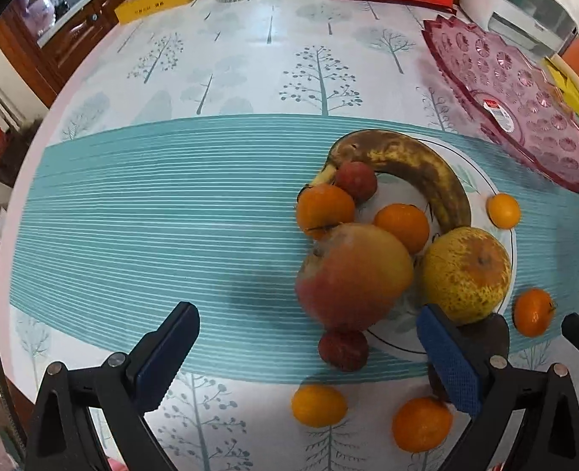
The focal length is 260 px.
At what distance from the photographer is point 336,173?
19.1 centimetres

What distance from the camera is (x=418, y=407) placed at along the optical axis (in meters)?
0.14

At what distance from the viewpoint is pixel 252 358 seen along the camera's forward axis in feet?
0.56

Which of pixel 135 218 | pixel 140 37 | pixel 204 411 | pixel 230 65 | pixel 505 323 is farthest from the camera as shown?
pixel 140 37

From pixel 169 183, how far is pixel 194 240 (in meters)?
0.06

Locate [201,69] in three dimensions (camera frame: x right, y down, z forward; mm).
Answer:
(-111, -201, 258)

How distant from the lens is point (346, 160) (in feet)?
0.62

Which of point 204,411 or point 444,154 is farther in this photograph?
point 444,154

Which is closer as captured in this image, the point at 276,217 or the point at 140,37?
the point at 276,217

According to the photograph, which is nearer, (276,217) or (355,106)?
(276,217)

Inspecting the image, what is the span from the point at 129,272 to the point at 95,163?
14.4cm

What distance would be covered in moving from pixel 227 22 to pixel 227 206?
31.9 cm

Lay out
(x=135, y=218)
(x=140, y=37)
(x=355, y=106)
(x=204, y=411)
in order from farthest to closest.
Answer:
(x=140, y=37), (x=355, y=106), (x=135, y=218), (x=204, y=411)

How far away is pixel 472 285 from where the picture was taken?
12.6 cm

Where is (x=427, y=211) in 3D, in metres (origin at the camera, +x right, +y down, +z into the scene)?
(0.117, -0.020, 0.199)

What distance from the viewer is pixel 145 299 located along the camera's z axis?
185 millimetres

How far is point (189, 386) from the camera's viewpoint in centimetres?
16.6

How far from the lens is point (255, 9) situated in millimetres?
304

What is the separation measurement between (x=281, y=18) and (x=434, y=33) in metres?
0.22

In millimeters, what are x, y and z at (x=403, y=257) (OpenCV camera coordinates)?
(62, 12, 132)

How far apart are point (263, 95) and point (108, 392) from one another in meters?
0.27

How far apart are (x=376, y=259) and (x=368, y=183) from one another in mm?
73

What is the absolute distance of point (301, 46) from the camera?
0.27m
